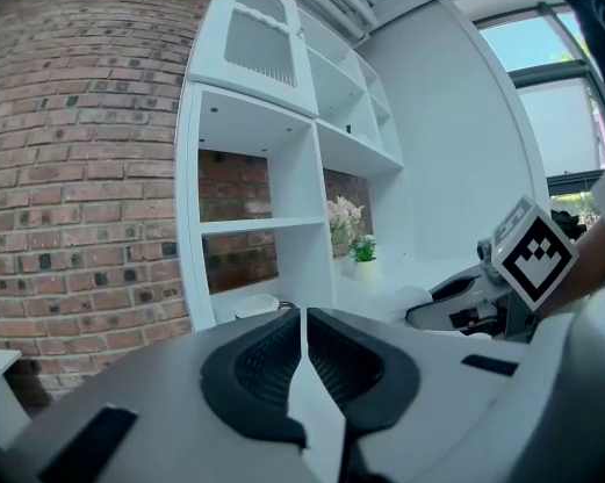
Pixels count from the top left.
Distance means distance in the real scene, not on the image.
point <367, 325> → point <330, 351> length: 2.5 centimeters.
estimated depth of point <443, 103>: 62.8 centimeters.
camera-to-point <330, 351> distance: 8.8 centimeters.
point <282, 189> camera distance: 49.0 centimeters.
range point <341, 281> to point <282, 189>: 43.7 centimeters.
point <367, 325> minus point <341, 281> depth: -61.8 centimeters.
